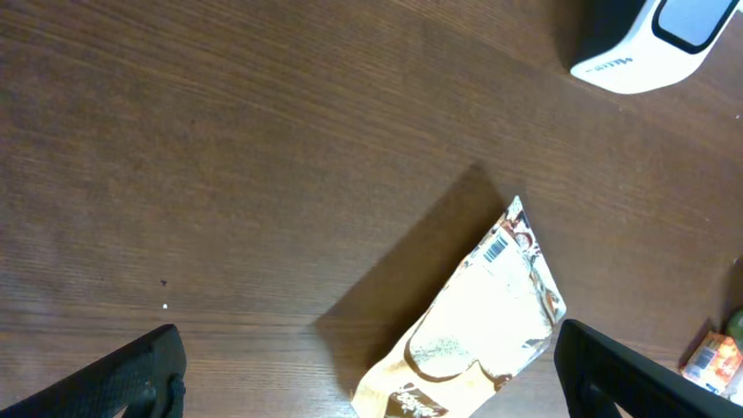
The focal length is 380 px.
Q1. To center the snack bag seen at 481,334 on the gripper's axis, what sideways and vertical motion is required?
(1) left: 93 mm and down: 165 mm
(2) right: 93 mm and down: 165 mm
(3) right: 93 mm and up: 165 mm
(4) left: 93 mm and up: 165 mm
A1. (2)

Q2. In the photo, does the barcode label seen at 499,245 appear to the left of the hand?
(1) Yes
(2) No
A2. (2)

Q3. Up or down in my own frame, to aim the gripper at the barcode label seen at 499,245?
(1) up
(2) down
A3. (2)

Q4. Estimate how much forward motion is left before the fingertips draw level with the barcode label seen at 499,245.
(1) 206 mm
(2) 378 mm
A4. (1)

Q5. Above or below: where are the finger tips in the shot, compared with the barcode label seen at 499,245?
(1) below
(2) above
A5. (1)

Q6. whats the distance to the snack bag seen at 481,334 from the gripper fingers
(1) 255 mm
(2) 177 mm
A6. (1)

